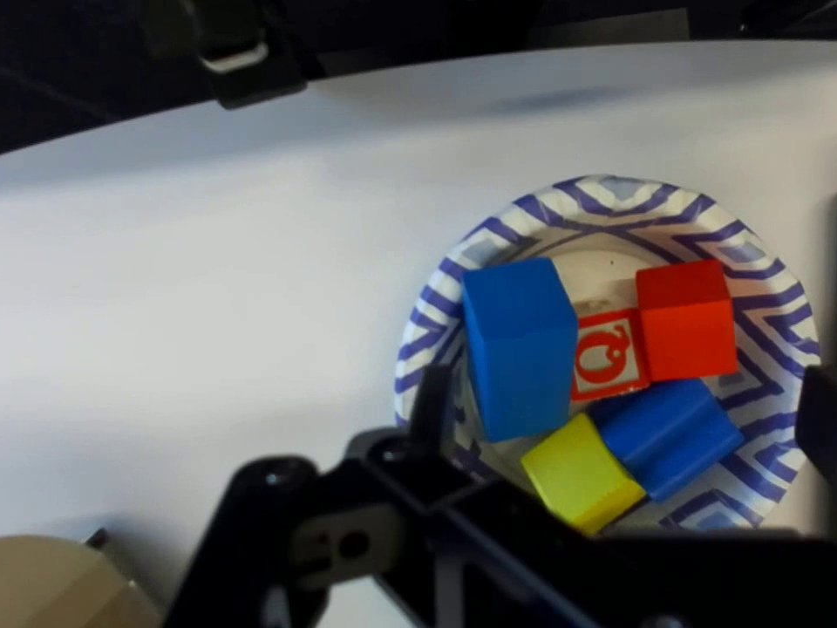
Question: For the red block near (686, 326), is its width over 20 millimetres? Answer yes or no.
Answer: Yes.

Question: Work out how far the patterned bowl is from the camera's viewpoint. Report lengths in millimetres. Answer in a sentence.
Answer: The depth is 225 millimetres.

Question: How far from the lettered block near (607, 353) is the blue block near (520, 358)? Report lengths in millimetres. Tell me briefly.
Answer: Around 43 millimetres, point to point.

